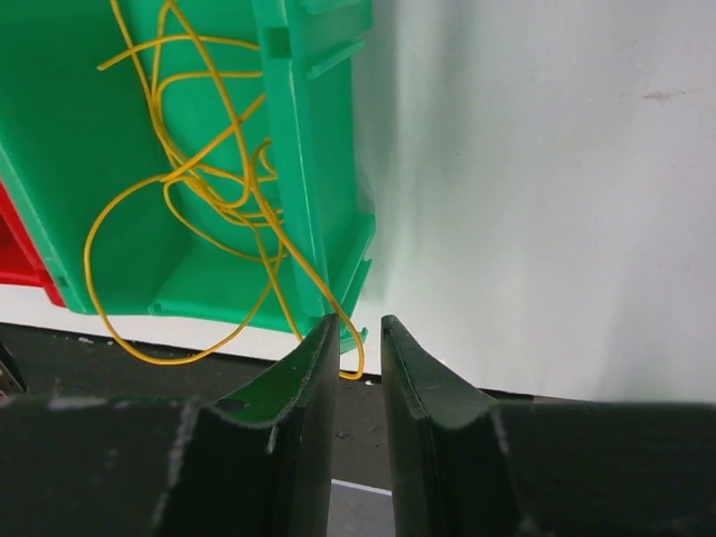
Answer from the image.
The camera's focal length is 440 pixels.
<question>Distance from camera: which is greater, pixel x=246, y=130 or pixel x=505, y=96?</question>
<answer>That would be pixel x=246, y=130.</answer>
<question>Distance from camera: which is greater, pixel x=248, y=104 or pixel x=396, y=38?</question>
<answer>That would be pixel x=248, y=104.</answer>
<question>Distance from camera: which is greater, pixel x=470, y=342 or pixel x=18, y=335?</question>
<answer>That would be pixel x=18, y=335.</answer>
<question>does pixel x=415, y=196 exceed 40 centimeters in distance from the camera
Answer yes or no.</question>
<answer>no</answer>
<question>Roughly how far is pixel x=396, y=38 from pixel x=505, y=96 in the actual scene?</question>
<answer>Around 4.7 centimeters.</answer>
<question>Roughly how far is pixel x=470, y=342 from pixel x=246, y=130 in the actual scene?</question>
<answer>About 15.8 centimeters, straight-line.</answer>
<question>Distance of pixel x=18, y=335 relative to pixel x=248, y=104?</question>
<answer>33.1 centimeters or so.</answer>
